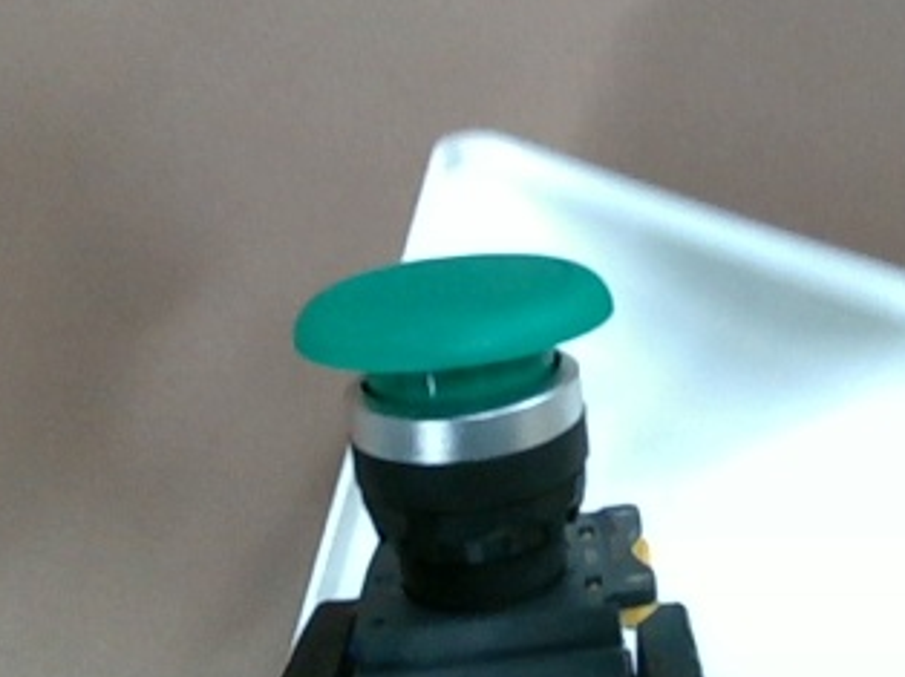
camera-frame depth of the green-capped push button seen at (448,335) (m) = 0.13
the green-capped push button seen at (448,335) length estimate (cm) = 4
